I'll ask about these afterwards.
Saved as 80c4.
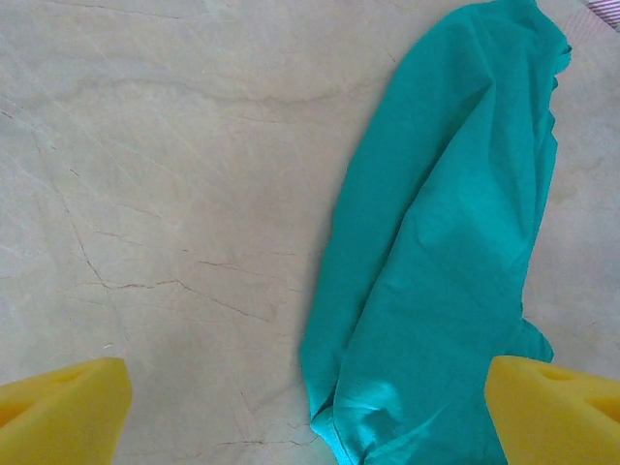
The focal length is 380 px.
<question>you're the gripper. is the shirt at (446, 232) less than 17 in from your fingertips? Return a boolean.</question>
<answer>True</answer>
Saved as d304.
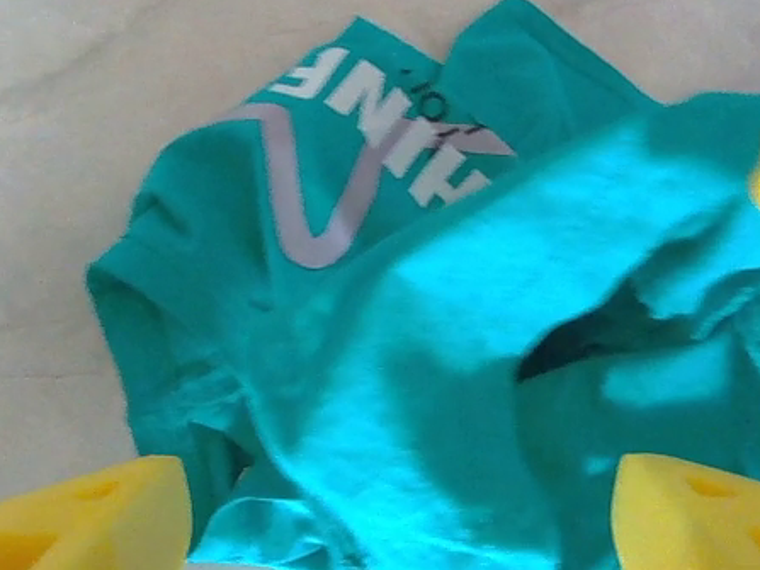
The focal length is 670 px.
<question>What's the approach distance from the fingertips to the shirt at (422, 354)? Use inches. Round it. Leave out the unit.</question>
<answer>2</answer>
